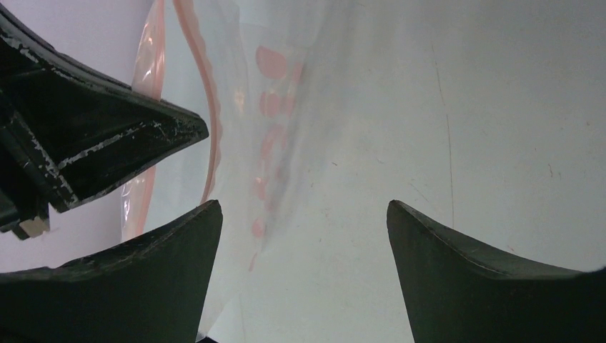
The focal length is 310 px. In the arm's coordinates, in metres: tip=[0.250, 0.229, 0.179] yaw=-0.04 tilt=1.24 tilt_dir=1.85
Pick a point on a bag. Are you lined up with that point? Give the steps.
Bag: at (275, 121)
Spot straight below the gripper: (430, 224)
Gap right in the picture ≈ -0.186 m
Gap up in the picture ≈ 0.143 m
Picture right, in the arm's axes = (cos(yaw), sin(yaw)) = (cos(-0.04), sin(-0.04)) = (0.999, -0.040)
Picture up, in the arm's axes = (-sin(yaw), cos(yaw)) = (0.040, 0.999)
Move = gap right · picture right + gap up · picture up = -0.186 · (0.999, -0.040) + 0.143 · (0.040, 0.999) = (-0.180, 0.150) m
Goal = tip + move = (0.250, 0.229) + (-0.180, 0.150) = (0.070, 0.379) m
Length of the move = √((-0.180)² + 0.150²) = 0.234 m
Lined up (within 0.02 m)? 0.234 ≥ 0.02, so no
